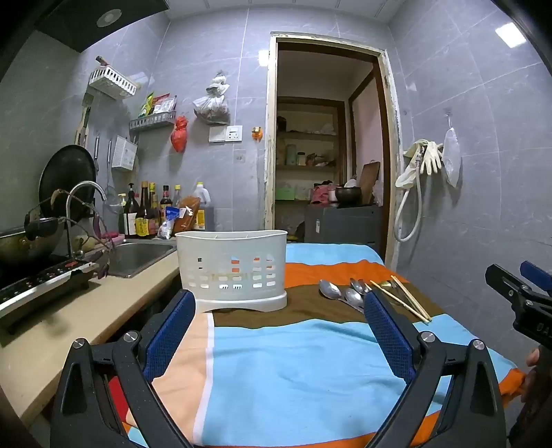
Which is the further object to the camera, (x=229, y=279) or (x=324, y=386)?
(x=229, y=279)

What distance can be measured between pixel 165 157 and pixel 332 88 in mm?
2075

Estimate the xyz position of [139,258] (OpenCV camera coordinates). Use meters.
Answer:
(-0.442, 0.084, 0.573)

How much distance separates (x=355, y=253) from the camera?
0.649 m

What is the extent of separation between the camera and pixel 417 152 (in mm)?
855

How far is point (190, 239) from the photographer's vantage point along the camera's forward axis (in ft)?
1.009

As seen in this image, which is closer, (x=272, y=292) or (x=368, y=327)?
(x=368, y=327)

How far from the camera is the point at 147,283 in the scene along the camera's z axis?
40.2 centimetres

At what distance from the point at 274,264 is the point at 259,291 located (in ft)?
0.166

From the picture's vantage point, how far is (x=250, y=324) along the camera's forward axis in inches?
11.54

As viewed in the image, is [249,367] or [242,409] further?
[249,367]

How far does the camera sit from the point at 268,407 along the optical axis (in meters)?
0.143

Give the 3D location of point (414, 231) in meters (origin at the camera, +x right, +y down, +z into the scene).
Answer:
(0.745, -0.007, 0.976)

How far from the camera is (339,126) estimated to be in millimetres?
2137

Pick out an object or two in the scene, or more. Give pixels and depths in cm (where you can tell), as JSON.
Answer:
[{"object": "striped cloth", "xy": [293, 362], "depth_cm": 20.4}, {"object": "counter", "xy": [86, 321]}, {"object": "doorway", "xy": [328, 145], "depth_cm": 228.9}, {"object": "steel sink", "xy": [138, 257], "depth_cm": 58.9}, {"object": "white slotted utensil holder", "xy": [232, 267], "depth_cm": 31.7}]

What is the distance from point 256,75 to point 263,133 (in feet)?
1.193

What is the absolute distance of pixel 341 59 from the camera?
4.790 feet

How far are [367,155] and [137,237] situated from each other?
73.76 inches
